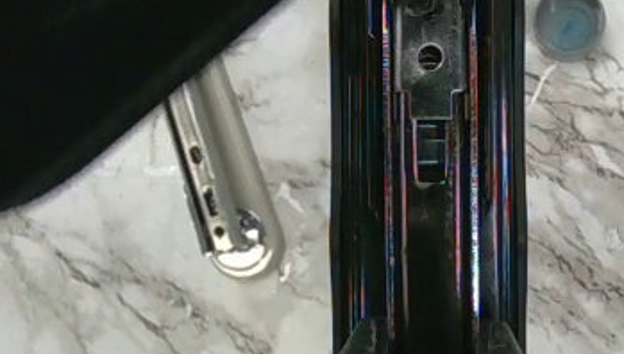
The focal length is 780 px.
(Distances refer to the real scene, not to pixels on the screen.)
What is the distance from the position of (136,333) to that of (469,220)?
31.2 cm

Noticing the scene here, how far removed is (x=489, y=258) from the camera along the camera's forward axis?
133 millimetres

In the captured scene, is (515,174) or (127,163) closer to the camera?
(515,174)

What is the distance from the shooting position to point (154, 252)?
413 millimetres

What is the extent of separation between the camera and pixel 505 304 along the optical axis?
0.134m

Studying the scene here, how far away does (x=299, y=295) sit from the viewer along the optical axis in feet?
1.268

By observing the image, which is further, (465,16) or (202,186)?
(202,186)

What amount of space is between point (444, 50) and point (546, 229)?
0.779ft

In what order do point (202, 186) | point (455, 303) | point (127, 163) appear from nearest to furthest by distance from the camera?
point (455, 303), point (202, 186), point (127, 163)

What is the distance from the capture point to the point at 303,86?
15.47 inches

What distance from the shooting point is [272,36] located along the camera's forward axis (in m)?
0.400

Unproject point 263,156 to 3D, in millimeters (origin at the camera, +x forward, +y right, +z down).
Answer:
(398, -22, -10)

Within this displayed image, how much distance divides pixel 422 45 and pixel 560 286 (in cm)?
24.4

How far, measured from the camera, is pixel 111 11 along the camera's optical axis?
0.072 meters

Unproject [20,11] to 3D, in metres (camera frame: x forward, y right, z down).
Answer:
(0.070, -0.023, -0.013)

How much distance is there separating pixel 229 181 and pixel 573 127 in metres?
0.167

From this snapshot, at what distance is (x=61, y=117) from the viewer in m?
0.078

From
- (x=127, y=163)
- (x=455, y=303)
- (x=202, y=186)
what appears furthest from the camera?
(x=127, y=163)

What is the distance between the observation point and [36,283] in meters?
0.433

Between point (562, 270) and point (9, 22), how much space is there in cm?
31.3

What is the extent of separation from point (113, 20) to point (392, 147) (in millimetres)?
69

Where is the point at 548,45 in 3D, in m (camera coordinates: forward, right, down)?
(0.346, 0.108, -0.061)
